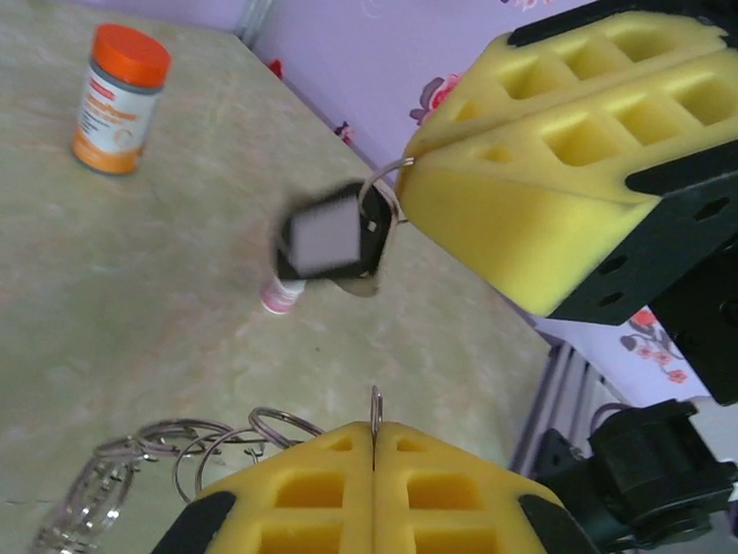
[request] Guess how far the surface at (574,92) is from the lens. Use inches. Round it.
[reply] It's 3 in away.
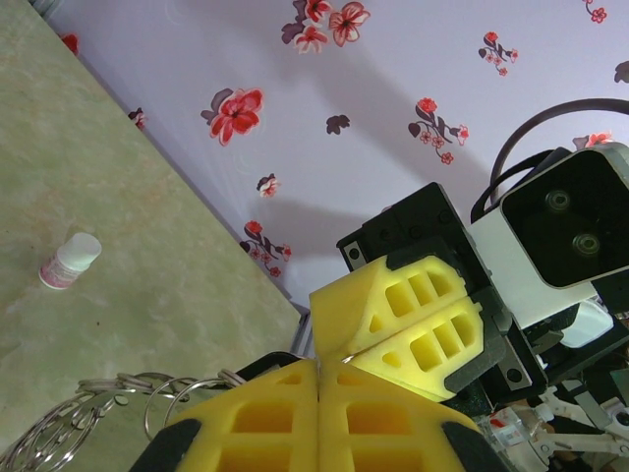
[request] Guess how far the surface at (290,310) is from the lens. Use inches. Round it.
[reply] It's 27 in away.
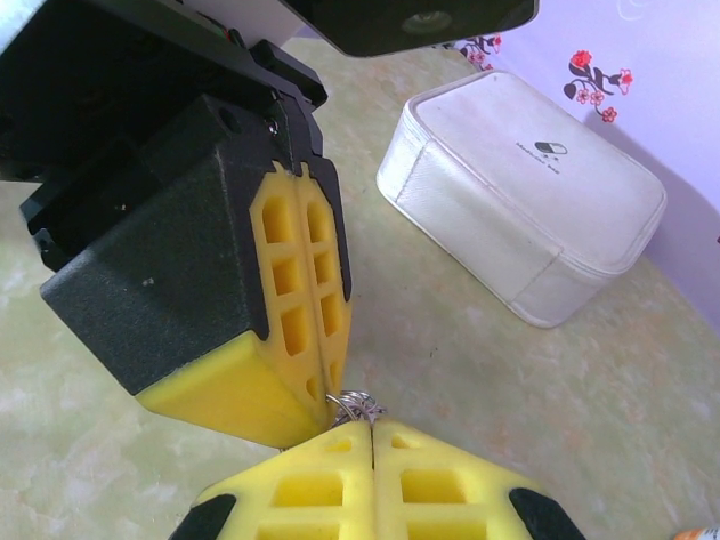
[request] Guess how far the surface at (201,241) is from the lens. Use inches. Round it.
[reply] It's 3 in away.
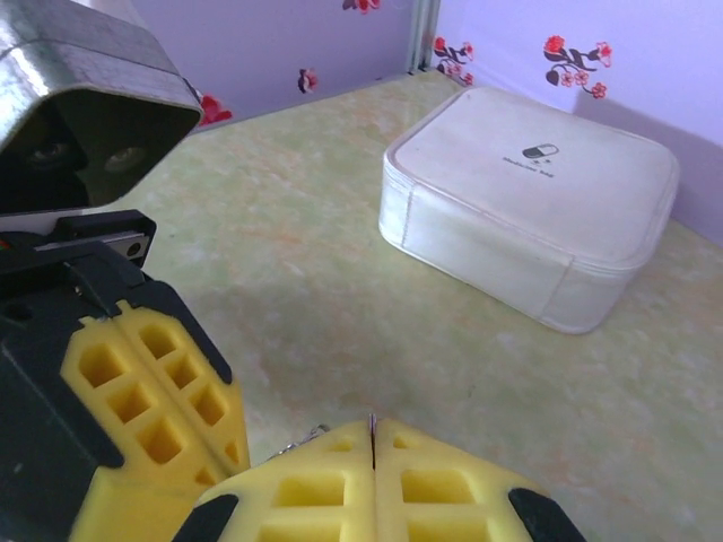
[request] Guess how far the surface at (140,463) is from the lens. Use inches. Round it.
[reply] It's 4 in away.
